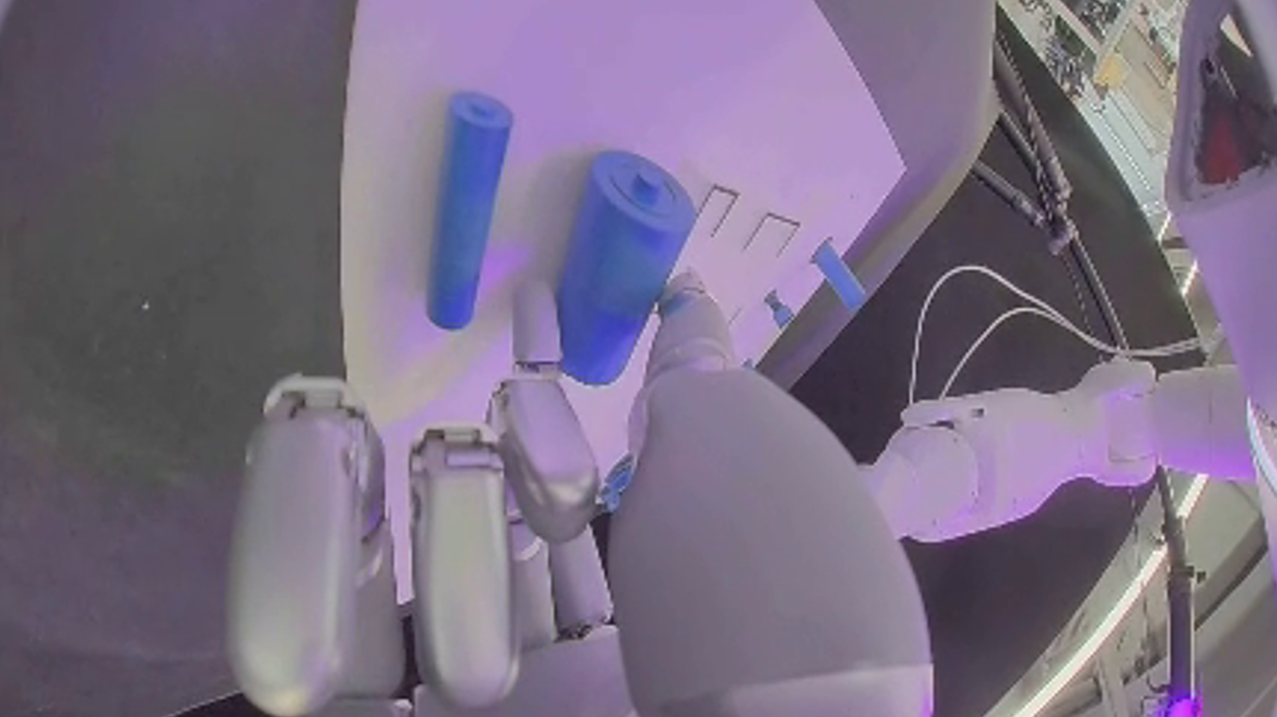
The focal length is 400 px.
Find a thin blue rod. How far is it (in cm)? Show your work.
Location: (466, 208)
Opposite edges: (445, 326), (483, 95)
Size in the image = sqrt((483 - 445)^2 + (326 - 95)^2) = 234 px
True size: about 4.9 cm
Distance from the camera = focal length * true size / size in the image = 400 * 4.9 / 234 = 8.4 cm
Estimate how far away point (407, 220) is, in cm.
8.8
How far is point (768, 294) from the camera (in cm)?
26.1
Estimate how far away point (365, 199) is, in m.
0.08
